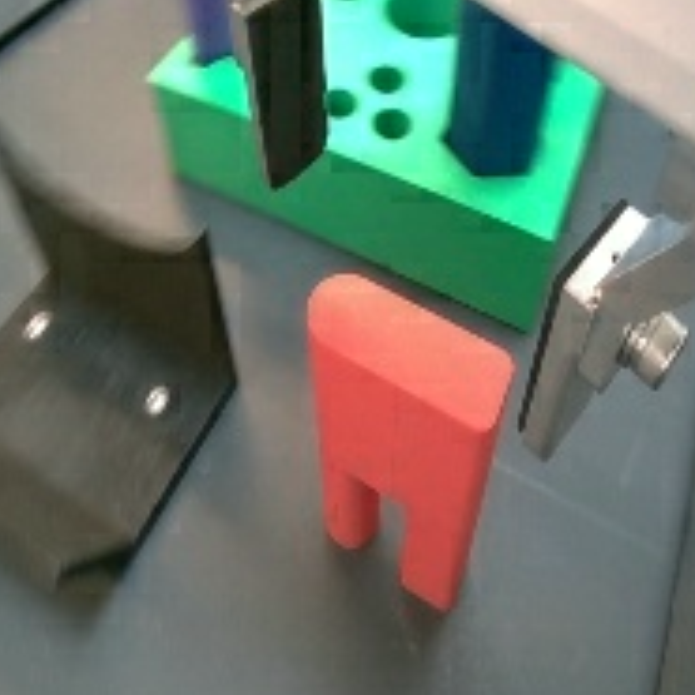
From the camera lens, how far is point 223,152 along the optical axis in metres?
0.340

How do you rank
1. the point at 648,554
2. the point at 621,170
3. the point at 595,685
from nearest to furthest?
the point at 595,685, the point at 648,554, the point at 621,170

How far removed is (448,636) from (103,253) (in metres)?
0.199

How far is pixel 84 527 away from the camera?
0.787ft

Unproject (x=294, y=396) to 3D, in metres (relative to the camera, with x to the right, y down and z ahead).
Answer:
(-0.025, 0.018, 0.288)

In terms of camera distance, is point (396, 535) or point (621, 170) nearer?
point (396, 535)

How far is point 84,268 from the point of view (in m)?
0.294

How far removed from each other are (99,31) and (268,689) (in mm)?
394

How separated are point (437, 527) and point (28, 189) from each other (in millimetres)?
221

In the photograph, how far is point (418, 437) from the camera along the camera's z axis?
0.570ft

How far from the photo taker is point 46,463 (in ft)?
0.870

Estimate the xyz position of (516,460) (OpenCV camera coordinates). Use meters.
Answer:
(0.079, 0.039, 0.267)

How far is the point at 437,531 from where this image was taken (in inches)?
7.88

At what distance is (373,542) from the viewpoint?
0.250 m

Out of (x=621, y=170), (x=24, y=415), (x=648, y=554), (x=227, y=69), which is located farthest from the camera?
(x=621, y=170)

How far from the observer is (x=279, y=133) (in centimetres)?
15.7

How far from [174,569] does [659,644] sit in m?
0.200

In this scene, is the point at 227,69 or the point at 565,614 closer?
the point at 565,614

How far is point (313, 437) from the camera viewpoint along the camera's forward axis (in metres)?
0.276

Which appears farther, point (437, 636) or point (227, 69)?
point (227, 69)

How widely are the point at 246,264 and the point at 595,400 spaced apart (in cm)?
19.4

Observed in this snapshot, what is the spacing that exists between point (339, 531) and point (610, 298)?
16.4cm

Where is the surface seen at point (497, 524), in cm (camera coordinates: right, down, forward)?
(6.6, 5.8, 25.2)
